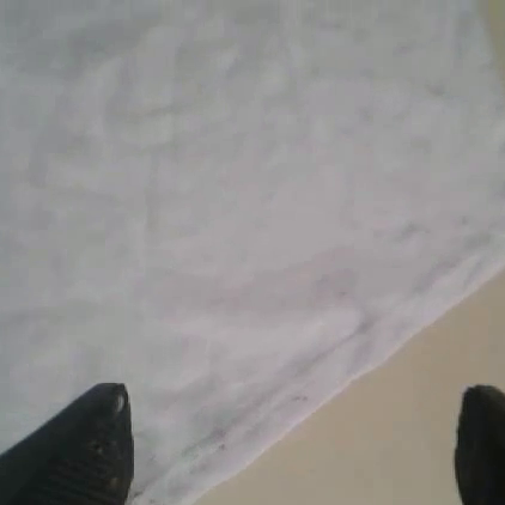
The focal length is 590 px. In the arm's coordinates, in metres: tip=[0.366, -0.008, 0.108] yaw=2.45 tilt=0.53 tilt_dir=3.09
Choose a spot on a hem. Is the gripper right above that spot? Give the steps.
Hem: at (309, 400)
Where the gripper would land: (148, 323)
Gap right in the picture: about 0.076 m
Gap up in the picture: about -0.040 m
Picture right, in the arm's axes = (cos(yaw), sin(yaw)) = (cos(2.45), sin(2.45)) = (-0.770, 0.638)
Picture up, in the arm's axes = (-sin(yaw), cos(yaw)) = (-0.638, -0.770)
Move = gap right * picture right + gap up * picture up = 0.076 * (-0.770, 0.638) + (-0.040) * (-0.638, -0.770) = (-0.033, 0.079) m
Target = tip + move = (0.366, -0.008) + (-0.033, 0.079) = (0.333, 0.071) m
Distance to move = sqrt((-0.033)^2 + 0.079^2) = 0.086 m
Lined up (within 0.02 m)? 0.086 >= 0.02, so no
